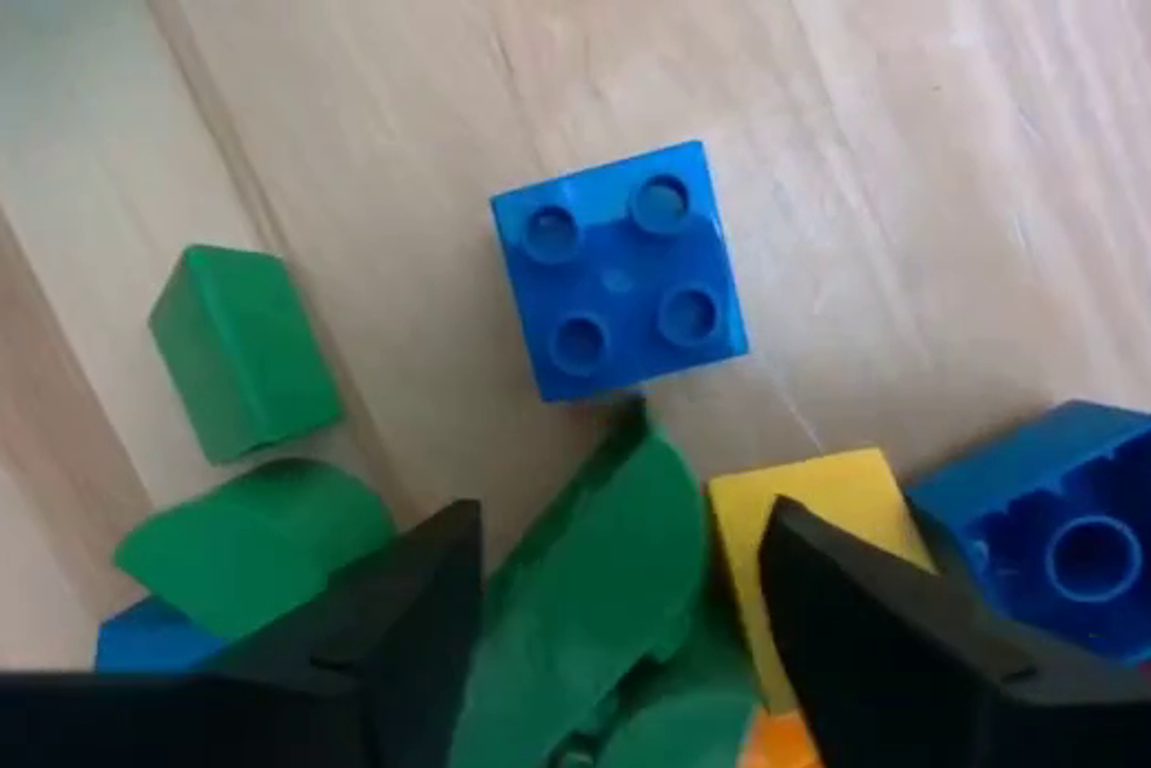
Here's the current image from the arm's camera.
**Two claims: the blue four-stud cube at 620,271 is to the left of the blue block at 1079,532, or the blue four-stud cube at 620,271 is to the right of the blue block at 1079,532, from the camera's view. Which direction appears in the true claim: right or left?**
left

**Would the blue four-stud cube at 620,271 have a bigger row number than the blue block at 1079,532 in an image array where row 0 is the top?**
no

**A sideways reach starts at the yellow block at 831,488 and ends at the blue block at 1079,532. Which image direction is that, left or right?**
right

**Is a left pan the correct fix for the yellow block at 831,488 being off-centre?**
no

